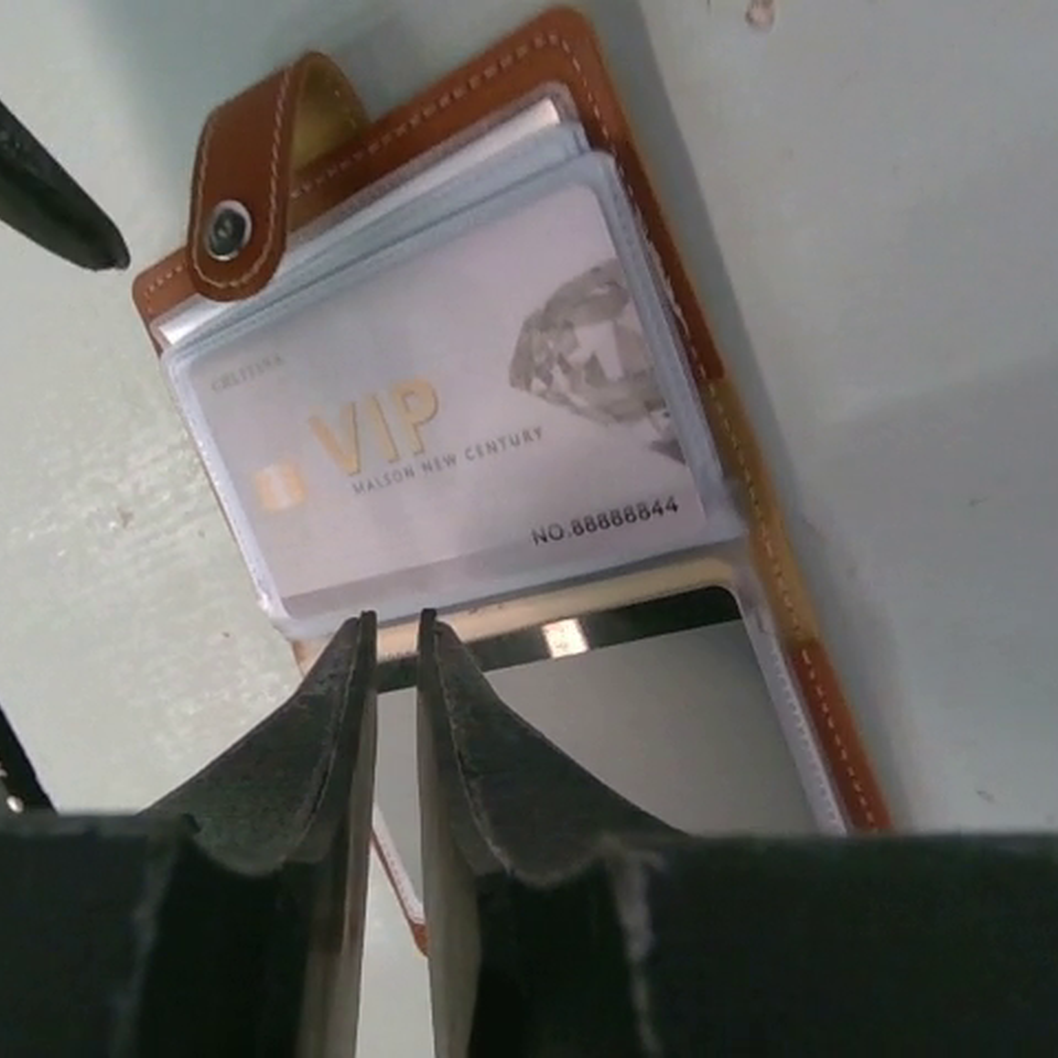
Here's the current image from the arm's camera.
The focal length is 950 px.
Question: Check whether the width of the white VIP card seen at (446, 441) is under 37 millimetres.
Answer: no

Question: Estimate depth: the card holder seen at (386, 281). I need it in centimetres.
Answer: 15.4

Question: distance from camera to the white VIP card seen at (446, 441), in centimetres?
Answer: 15.8

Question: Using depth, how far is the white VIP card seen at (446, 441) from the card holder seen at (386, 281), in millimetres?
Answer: 28

